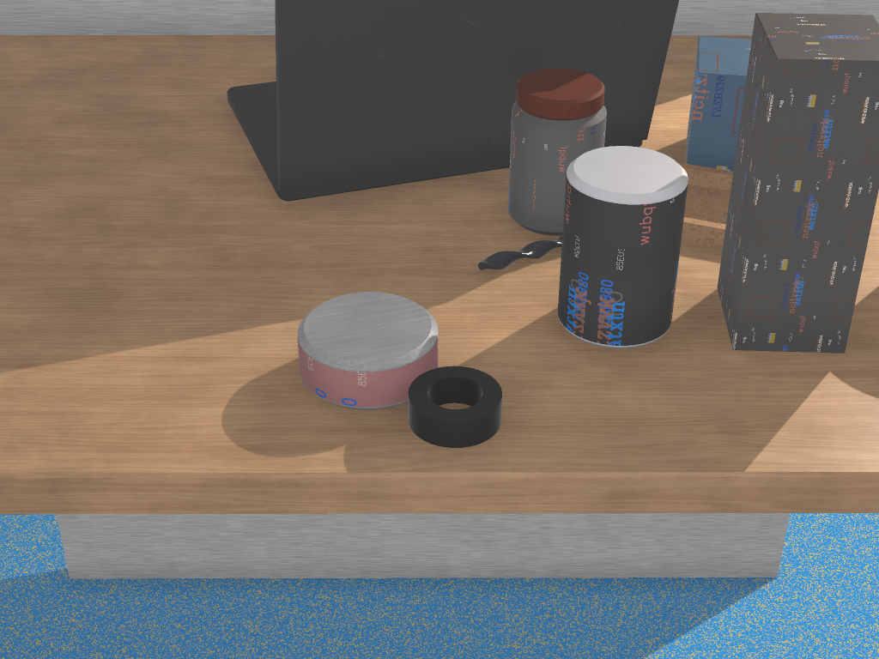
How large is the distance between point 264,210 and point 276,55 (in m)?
0.128

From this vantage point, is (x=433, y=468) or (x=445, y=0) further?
(x=445, y=0)

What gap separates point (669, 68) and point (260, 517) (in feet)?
2.559

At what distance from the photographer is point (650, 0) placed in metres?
0.976

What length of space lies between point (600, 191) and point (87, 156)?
48.0 cm

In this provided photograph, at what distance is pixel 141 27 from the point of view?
4.276 feet

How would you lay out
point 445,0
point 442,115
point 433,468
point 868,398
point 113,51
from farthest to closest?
point 113,51 > point 442,115 > point 445,0 > point 868,398 > point 433,468

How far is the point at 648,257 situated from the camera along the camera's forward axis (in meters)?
0.794

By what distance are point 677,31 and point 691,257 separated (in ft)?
1.494

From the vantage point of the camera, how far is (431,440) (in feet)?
2.458

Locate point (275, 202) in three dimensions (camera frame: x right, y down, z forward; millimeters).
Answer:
(-125, -97, 999)

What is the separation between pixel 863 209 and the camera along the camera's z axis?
0.773 m

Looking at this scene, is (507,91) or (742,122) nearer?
(742,122)

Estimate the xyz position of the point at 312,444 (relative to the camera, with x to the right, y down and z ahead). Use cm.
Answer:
(-7.3, 6.5, 75.0)

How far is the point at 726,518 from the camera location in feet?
5.443

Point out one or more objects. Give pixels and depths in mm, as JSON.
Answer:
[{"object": "box", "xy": [802, 183], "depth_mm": 766}, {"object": "jar", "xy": [550, 142], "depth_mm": 910}]

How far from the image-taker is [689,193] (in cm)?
100.7

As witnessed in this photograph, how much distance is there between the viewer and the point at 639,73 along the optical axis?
1024 millimetres
